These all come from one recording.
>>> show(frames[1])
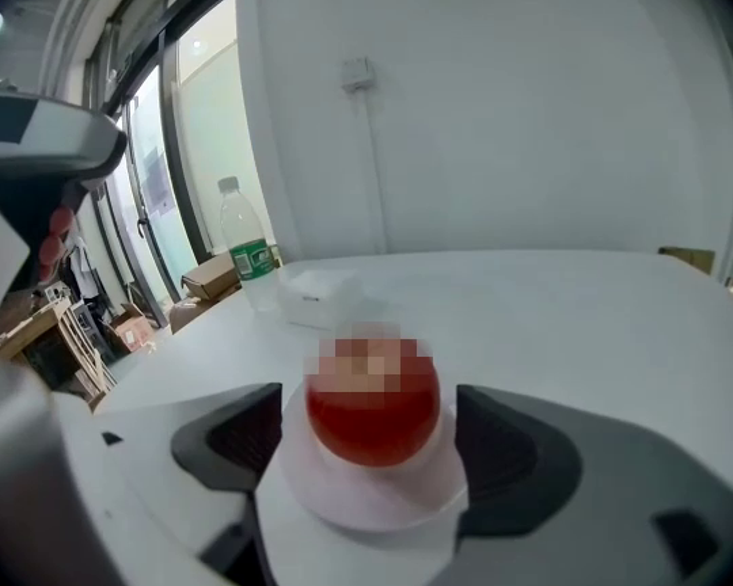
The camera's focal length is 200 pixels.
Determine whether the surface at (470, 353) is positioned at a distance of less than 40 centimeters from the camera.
yep
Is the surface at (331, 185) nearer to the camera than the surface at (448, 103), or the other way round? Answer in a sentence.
Comparing the surface at (448, 103) with the surface at (331, 185), the nearer to the camera is the surface at (448, 103).
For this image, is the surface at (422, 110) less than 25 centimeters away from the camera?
nope
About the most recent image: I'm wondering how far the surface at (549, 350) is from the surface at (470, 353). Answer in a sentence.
The distance separating the surface at (470, 353) and the surface at (549, 350) is roughly 8.7 centimeters.
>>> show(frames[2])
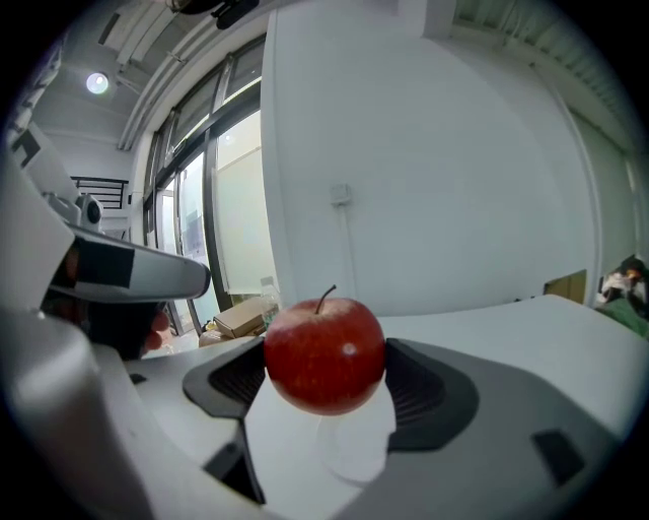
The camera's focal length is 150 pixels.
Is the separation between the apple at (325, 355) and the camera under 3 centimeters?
nope
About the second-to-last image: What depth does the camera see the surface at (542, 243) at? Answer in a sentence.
The z-distance from the camera to the surface at (542, 243) is 47.3 centimeters.
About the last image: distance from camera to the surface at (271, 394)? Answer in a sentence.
The estimated depth of the surface at (271, 394) from the camera is 25.2 centimeters.
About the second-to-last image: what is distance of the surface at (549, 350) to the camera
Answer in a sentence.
Looking through the camera, the surface at (549, 350) is about 16.9 centimeters away.
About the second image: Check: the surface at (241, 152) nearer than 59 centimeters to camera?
nope
